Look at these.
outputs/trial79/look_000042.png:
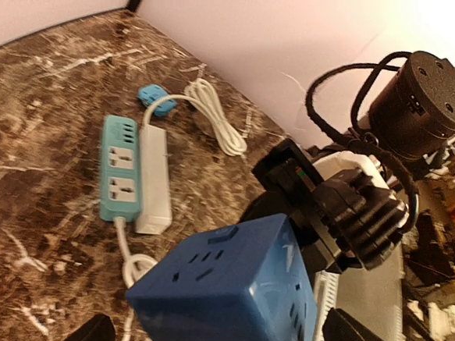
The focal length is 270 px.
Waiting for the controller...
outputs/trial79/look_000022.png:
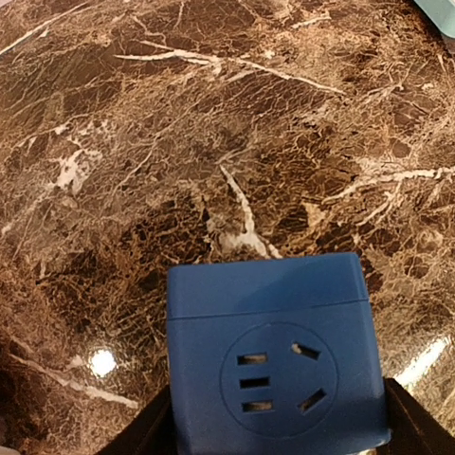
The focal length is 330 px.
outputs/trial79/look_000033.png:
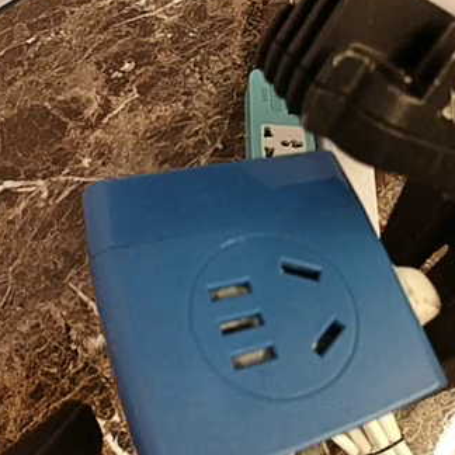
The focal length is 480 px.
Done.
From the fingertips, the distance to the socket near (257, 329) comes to 3 centimeters.
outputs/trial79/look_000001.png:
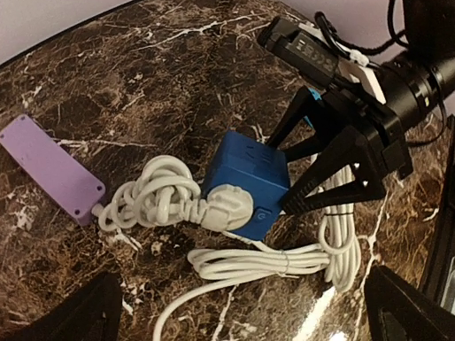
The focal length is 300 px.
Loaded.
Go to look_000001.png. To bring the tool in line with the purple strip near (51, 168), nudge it left.
